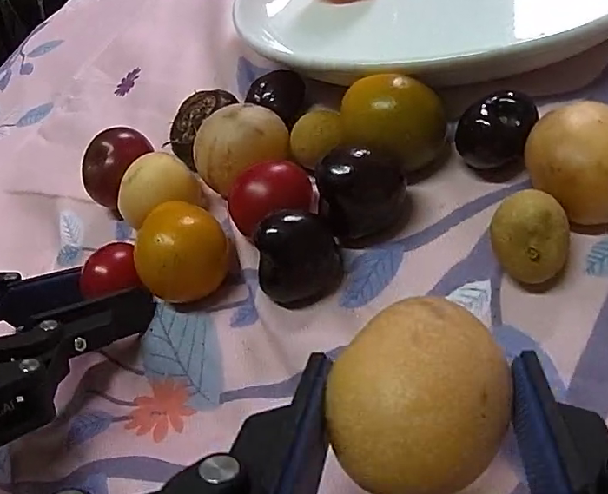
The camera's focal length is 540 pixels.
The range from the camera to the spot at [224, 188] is 22.1 cm.
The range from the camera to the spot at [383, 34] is 26.8 cm.
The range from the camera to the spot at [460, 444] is 9.5 cm.
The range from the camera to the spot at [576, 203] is 15.3 cm.
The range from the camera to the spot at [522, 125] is 17.6 cm.
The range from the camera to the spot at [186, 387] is 18.5 cm.
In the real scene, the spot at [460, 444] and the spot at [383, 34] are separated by 23.1 cm, point to point.
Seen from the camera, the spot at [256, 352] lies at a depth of 18.3 cm.
